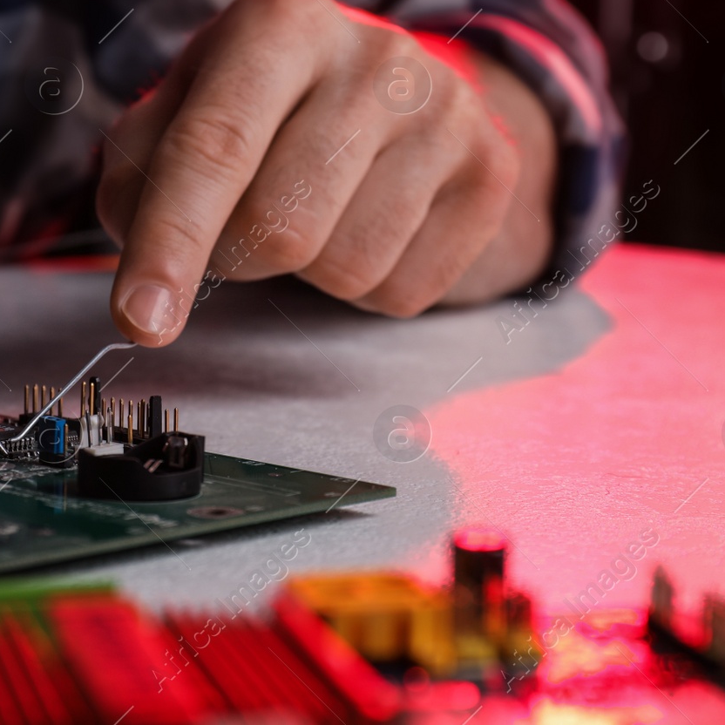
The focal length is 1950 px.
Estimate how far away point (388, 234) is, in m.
0.452
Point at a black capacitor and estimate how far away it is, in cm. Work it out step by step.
Position in the image: (478, 580)
Edge pixels: (477, 527), (481, 629)
Apparent span = √((481 − 477)² + (629 − 527)²) = 102 px
Real span ≈ 1.3 cm
Distance = focal length × real span ÷ apparent span = 1950 × 1.3 ÷ 102 = 24.9 cm
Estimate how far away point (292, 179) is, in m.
0.420
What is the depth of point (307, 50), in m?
0.436
